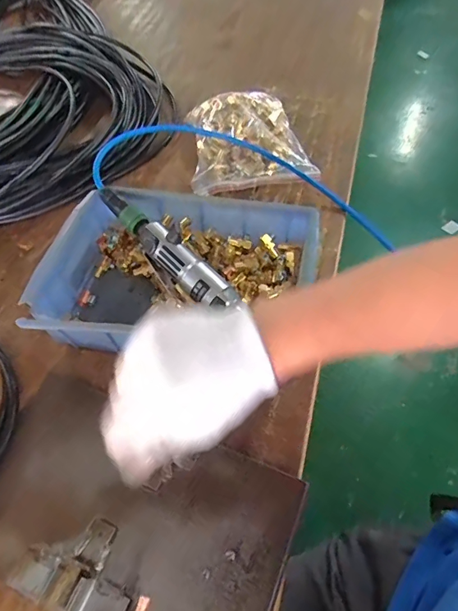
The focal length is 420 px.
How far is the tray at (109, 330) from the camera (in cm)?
49.3
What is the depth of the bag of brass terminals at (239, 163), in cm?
68.4
